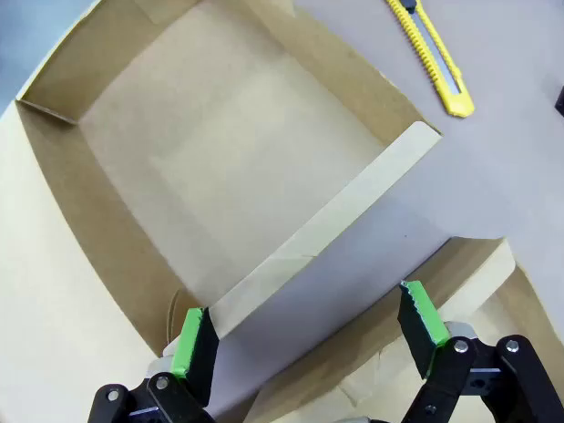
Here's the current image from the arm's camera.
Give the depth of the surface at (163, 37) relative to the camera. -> The depth is 10 in.
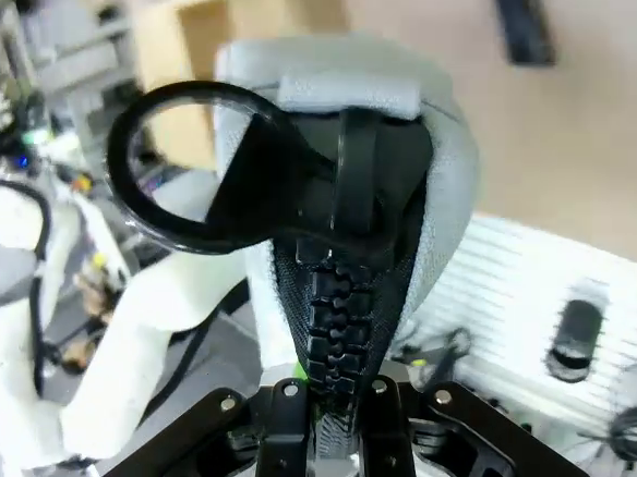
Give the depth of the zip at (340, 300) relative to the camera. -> The depth is 4 in.
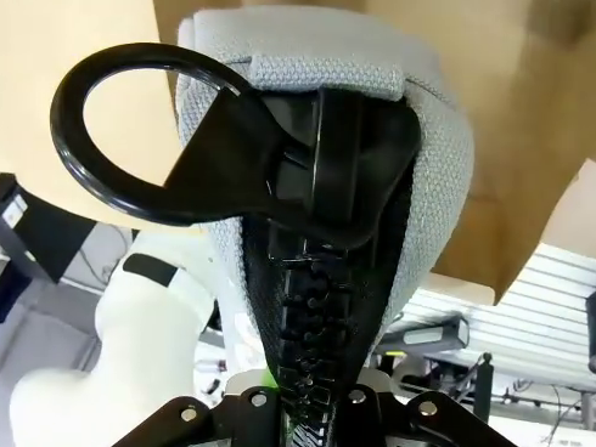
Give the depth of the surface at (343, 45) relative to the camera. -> The depth is 4 in.
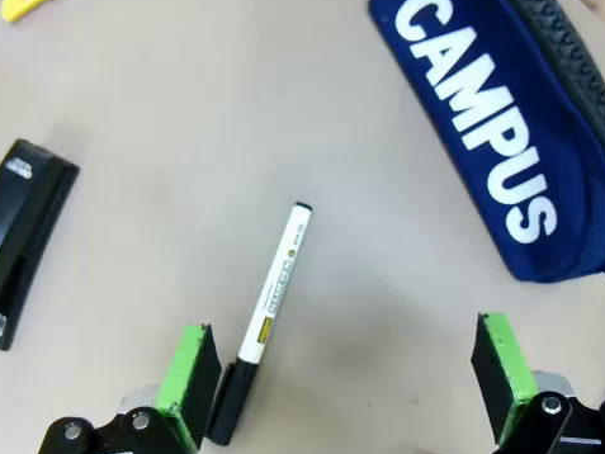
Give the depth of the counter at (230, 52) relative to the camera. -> The depth is 10 in.
